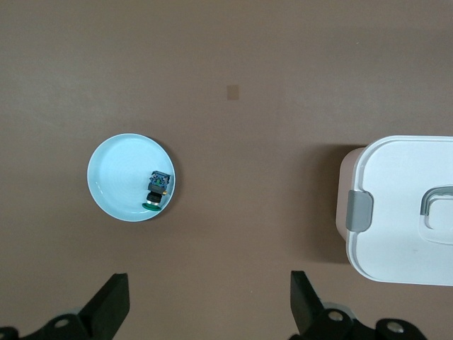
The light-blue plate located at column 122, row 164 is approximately 184 millimeters in width.
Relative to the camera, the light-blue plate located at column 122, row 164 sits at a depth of 583 millimeters.
